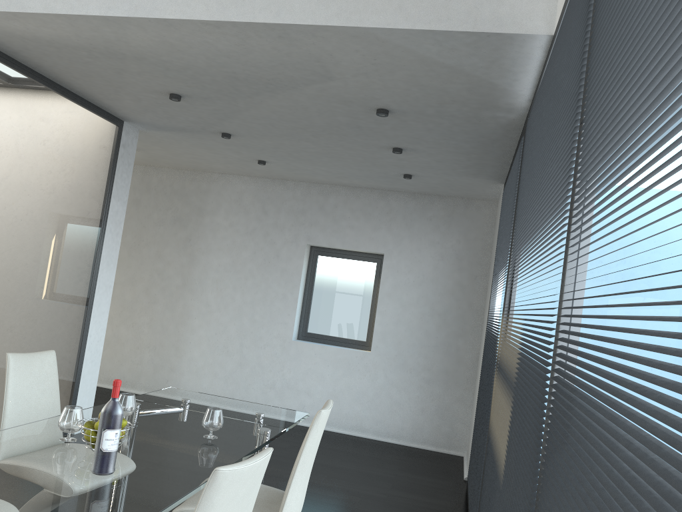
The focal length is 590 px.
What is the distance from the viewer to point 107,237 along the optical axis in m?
5.09

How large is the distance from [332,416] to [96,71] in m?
4.22

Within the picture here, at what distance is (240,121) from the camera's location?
4583 millimetres

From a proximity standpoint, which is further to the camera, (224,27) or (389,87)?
(389,87)

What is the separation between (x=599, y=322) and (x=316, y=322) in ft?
19.3

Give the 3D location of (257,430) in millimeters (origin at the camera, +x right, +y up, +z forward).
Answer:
(-425, -885, 3002)

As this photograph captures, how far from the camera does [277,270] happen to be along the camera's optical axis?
266 inches

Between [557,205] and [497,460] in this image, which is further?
[497,460]

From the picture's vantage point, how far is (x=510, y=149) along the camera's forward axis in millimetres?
4302

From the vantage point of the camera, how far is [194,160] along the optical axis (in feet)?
21.0

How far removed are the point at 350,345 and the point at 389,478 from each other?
1923 mm

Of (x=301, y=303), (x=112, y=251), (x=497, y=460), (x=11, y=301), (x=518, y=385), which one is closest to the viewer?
(x=518, y=385)

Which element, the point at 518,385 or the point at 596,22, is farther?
the point at 518,385

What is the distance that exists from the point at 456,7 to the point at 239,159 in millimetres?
3753

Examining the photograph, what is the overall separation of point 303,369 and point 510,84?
4.29 metres

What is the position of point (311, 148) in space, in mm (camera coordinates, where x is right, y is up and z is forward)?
(-258, 935, 5132)

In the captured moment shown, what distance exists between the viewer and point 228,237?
691 cm

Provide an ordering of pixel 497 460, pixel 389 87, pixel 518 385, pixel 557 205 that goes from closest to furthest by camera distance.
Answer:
1. pixel 557 205
2. pixel 518 385
3. pixel 497 460
4. pixel 389 87

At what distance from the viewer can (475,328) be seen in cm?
626

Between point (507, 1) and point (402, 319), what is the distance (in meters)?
4.24

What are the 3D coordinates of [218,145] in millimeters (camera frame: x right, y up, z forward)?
(-1147, 1035, 5515)

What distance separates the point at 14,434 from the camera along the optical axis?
7.80 ft

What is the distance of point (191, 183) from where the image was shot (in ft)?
23.2
